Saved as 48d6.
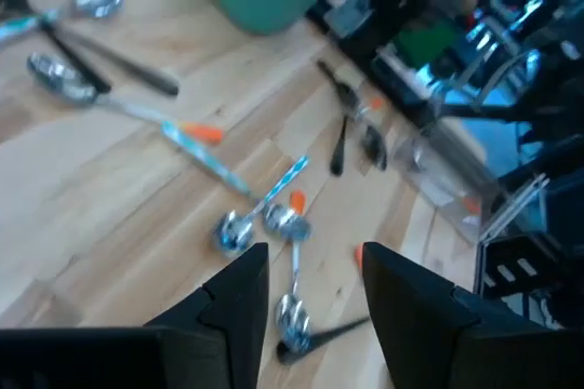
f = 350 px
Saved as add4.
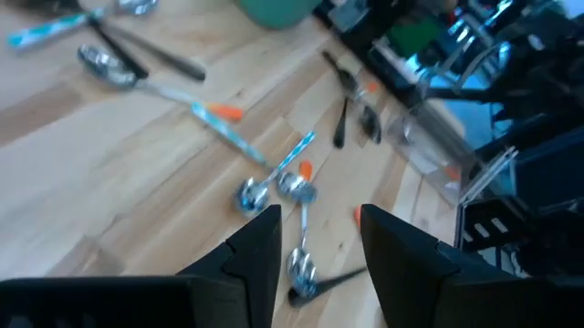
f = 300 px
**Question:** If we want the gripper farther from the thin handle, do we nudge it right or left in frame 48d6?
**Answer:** right

